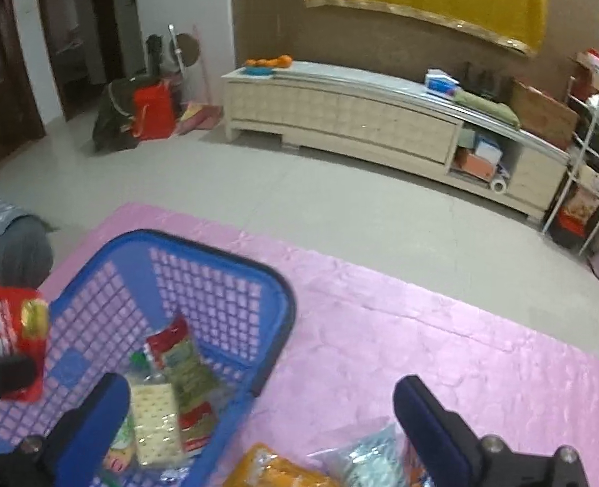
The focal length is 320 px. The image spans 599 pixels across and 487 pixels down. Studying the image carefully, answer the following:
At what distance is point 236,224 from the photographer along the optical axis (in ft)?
3.780

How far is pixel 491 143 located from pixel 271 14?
1289 millimetres

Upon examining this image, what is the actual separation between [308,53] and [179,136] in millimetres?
881

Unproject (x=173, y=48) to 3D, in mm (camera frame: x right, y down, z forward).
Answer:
(-716, -1236, 1591)

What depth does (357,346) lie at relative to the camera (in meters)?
0.329

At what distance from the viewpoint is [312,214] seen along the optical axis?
47.72 inches

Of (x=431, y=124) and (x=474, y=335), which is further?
(x=431, y=124)

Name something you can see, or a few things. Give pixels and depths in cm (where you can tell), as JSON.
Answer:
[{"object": "clear bluish packet", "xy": [369, 472]}, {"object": "red-green packet", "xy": [182, 368], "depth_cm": 27.2}, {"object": "cracker pack", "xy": [156, 425], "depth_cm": 22.8}, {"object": "pink cloth", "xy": [493, 373], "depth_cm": 30.8}]

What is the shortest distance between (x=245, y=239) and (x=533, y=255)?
135.1 cm

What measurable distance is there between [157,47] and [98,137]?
26.05 inches

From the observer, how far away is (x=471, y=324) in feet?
1.178

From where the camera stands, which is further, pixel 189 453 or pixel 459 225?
pixel 459 225

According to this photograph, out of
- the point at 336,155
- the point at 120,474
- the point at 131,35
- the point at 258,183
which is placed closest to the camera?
the point at 120,474

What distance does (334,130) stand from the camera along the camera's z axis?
1.437 meters

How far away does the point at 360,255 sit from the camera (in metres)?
1.072

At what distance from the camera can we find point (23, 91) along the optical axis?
5.308 feet

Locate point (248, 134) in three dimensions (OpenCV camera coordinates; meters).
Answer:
(-0.271, -0.618, 1.702)

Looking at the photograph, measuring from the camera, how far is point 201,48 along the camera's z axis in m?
1.605
